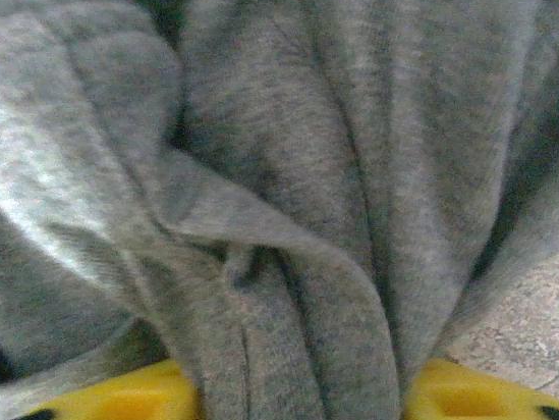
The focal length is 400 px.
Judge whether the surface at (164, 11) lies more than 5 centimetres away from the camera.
yes

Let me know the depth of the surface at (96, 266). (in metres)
about 0.067 metres

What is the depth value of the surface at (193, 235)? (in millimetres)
about 62 millimetres

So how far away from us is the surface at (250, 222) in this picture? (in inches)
about 2.5 inches

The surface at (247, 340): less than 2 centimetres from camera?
no

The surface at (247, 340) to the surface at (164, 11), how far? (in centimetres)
about 6.0 centimetres

